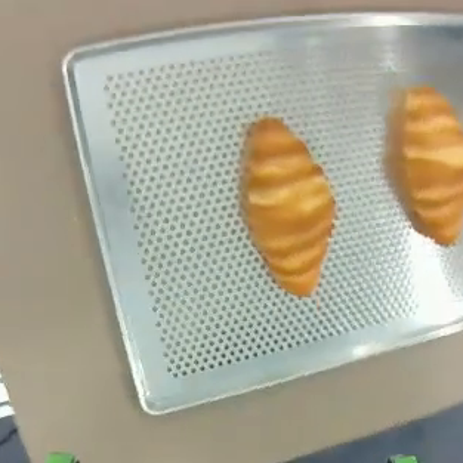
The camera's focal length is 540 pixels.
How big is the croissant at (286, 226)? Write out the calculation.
Actual span ~ 12.5 cm
Endpoints: (283, 286), (292, 131)
Span in pixels = sqrt((292 - 283)**2 + (286 - 131)**2) = 155 px
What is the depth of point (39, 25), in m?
0.35
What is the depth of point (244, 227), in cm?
43.7
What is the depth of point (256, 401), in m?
0.49
